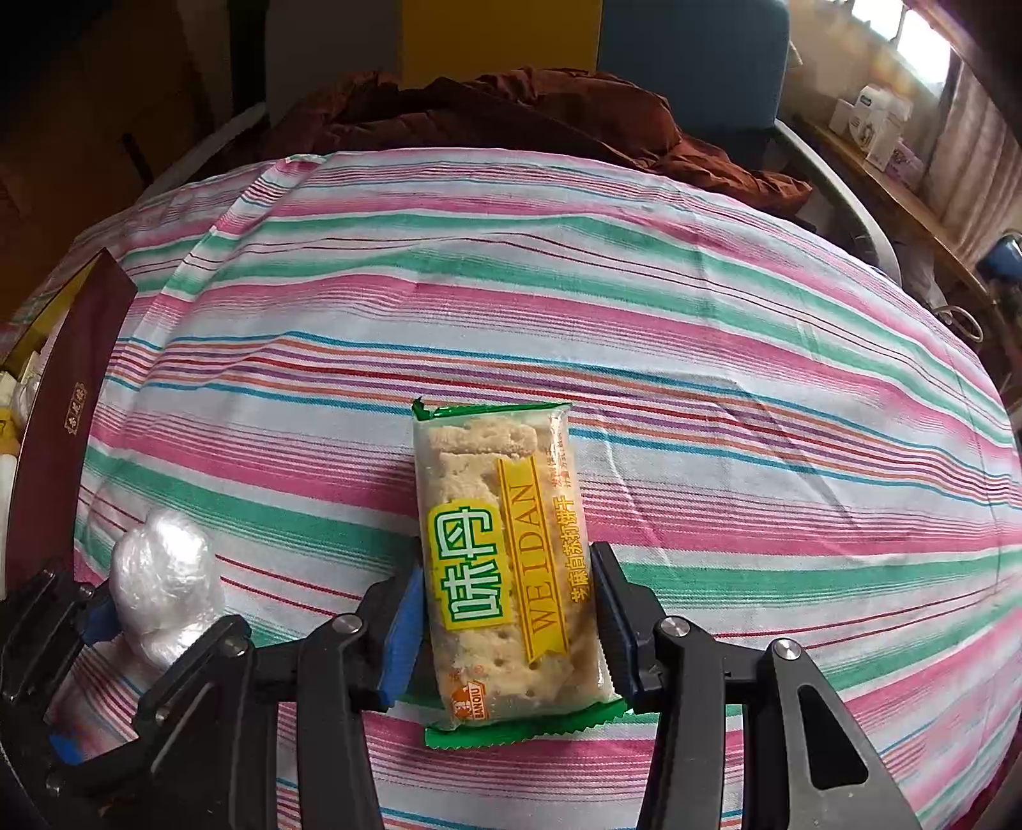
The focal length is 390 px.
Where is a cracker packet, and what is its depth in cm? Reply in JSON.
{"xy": [519, 664], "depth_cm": 9.2}
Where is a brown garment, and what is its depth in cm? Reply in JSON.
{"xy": [601, 116], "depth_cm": 28.7}
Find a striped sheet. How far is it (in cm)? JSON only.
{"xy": [793, 456], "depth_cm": 15.0}
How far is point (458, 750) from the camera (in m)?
0.098
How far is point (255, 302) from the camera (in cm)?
17.5
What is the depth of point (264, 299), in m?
0.175
